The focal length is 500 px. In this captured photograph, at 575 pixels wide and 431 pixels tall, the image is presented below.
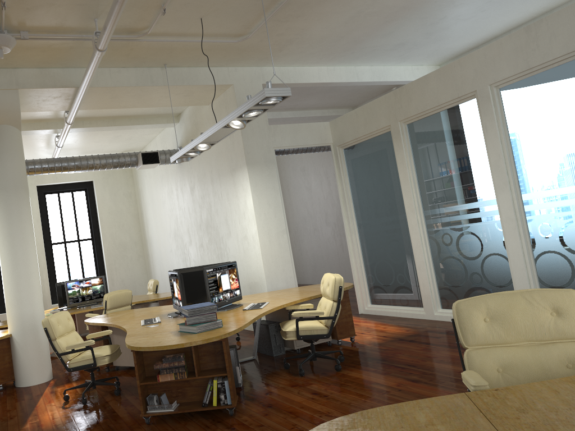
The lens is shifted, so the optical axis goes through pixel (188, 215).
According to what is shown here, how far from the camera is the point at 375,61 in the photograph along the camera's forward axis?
9134 millimetres

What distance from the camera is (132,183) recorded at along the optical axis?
48.0ft

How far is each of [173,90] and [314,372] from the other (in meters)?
4.90

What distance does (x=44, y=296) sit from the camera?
13.4 meters

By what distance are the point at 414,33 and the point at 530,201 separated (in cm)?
360

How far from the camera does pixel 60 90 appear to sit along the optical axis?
733 cm

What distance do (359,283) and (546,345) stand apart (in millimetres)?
6136

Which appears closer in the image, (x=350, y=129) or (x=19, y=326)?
(x=19, y=326)

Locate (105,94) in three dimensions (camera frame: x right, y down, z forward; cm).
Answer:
(-129, -190, 782)

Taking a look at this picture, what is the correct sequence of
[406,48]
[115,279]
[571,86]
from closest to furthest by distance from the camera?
1. [571,86]
2. [406,48]
3. [115,279]

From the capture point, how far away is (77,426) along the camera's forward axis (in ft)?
15.8

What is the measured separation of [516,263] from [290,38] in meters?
4.30

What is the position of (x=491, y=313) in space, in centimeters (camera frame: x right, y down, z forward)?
(164, 53, 269)

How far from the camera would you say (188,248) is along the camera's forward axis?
1107 cm

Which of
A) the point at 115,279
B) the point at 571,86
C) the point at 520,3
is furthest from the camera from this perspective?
the point at 115,279

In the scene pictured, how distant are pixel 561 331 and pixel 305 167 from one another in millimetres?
12279

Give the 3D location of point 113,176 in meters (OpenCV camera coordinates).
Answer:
(-2.16, -1.14, 14.48)

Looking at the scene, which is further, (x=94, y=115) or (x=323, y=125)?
(x=94, y=115)

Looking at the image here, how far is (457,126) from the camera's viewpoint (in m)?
6.56

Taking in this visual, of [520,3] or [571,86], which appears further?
[520,3]

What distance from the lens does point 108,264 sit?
556 inches

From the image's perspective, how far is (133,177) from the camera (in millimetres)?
14606

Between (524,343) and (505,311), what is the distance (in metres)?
0.18
